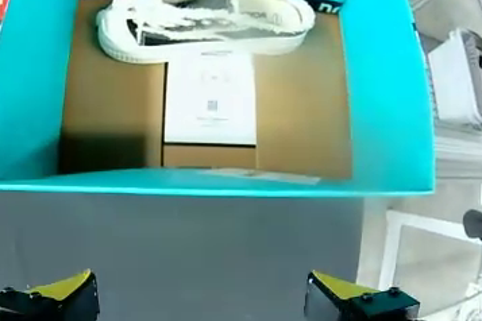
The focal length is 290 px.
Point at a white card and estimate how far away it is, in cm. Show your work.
Position in the image: (211, 99)
Edges: (166, 100), (254, 100)
Apparent size = 254 - 166 = 88 px
Real size ~ 11.0 cm
Distance = focal length * real size / apparent size = 290 * 11.0 / 88 = 36.2 cm
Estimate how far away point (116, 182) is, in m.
0.22
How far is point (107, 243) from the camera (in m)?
0.35
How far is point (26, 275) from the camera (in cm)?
34.8
